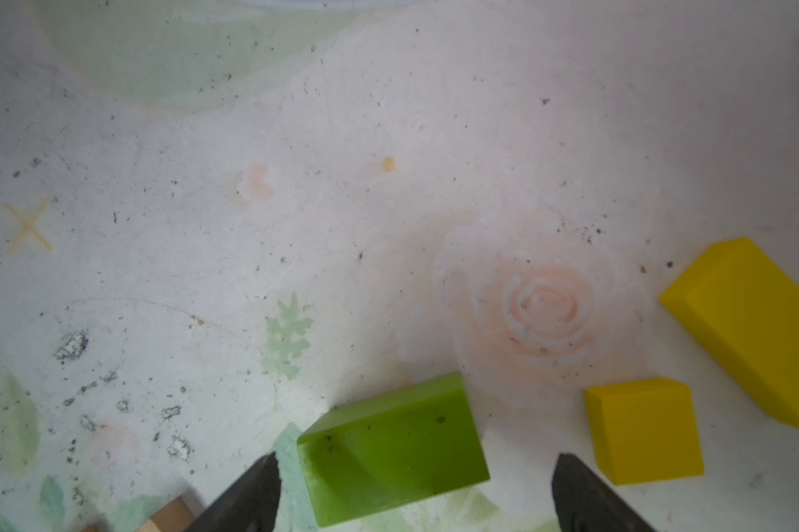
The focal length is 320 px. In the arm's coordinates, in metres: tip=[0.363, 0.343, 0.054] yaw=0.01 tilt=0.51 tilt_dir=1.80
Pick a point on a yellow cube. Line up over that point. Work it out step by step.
Yellow cube: at (644, 431)
Going straight down, the gripper lands at: (418, 454)
Gap right in the picture ≈ 0.078 m
Gap up in the picture ≈ 0.004 m
Picture right, in the arm's axes = (cos(yaw), sin(yaw)) = (cos(0.01), sin(0.01)) = (1.000, 0.010)
Picture up, in the arm's axes = (-sin(yaw), cos(yaw)) = (-0.010, 1.000)
Move = gap right × picture right + gap up × picture up = 0.078 × (1.000, 0.010) + 0.004 × (-0.010, 1.000) = (0.078, 0.005) m
New position = tip + move = (0.363, 0.343) + (0.078, 0.005) = (0.441, 0.348) m
Length of the move = √(0.078² + 0.005²) = 0.078 m
Lined up before the move (within 0.02 m)? 0.078 ≥ 0.02, so no
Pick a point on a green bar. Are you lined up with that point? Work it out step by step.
Green bar: at (394, 448)
Going straight down, the gripper lands at: (418, 454)
Gap right in the picture ≈ -0.008 m
Gap up in the picture ≈ 0.001 m
Picture right, in the arm's axes = (cos(yaw), sin(yaw)) = (cos(0.01), sin(0.01)) = (1.000, 0.010)
Picture up, in the arm's axes = (-sin(yaw), cos(yaw)) = (-0.010, 1.000)
Move = gap right × picture right + gap up × picture up = -0.008 × (1.000, 0.010) + 0.001 × (-0.010, 1.000) = (-0.008, 0.001) m
New position = tip + move = (0.363, 0.343) + (-0.008, 0.001) = (0.355, 0.344) m
Length of the move = √((-0.008)² + 0.001²) = 0.008 m
Lined up (within 0.02 m)? 0.008 < 0.02, so yes
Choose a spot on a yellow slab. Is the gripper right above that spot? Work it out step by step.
Yellow slab: at (770, 335)
Going straight down, the gripper lands at: (418, 454)
Gap right in the picture ≈ 0.119 m
Gap up in the picture ≈ 0.036 m
Picture right, in the arm's axes = (cos(yaw), sin(yaw)) = (cos(0.01), sin(0.01)) = (1.000, 0.010)
Picture up, in the arm's axes = (-sin(yaw), cos(yaw)) = (-0.010, 1.000)
Move = gap right × picture right + gap up × picture up = 0.119 × (1.000, 0.010) + 0.036 × (-0.010, 1.000) = (0.119, 0.037) m
New position = tip + move = (0.363, 0.343) + (0.119, 0.037) = (0.482, 0.380) m
Length of the move = √(0.119² + 0.037²) = 0.125 m
Lined up (within 0.02 m)? 0.125 ≥ 0.02, so no
